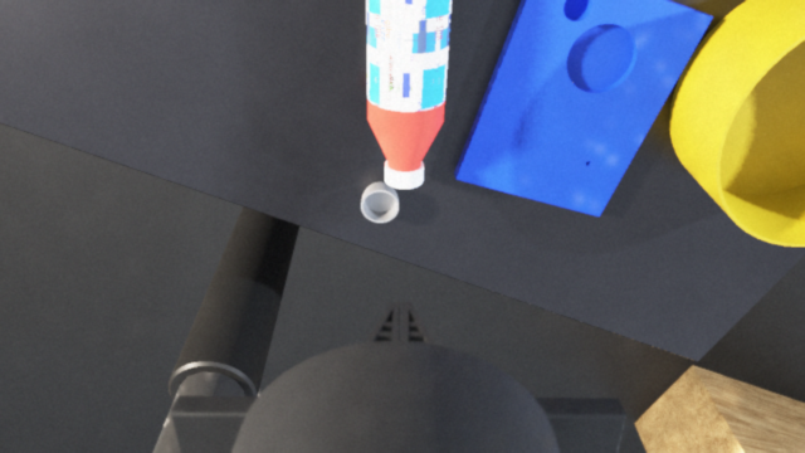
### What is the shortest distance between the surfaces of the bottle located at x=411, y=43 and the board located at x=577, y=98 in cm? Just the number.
3

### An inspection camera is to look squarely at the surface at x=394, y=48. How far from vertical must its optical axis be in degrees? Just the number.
20

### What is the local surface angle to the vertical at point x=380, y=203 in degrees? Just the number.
90

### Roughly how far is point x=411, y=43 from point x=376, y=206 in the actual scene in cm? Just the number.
16

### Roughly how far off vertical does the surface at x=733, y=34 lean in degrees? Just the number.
1

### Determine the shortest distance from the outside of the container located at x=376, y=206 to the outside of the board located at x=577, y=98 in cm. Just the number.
5

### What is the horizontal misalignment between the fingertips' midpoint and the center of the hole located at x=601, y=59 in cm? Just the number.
15

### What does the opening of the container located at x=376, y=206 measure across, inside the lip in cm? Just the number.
3

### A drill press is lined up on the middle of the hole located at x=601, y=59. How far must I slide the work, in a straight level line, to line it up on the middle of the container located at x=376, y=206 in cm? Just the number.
20

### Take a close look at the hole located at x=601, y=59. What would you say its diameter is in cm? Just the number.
5

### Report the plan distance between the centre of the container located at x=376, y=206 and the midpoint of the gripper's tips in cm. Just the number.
13

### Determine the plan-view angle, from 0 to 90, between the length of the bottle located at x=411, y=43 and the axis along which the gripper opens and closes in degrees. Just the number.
88

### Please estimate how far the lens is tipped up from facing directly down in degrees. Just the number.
33

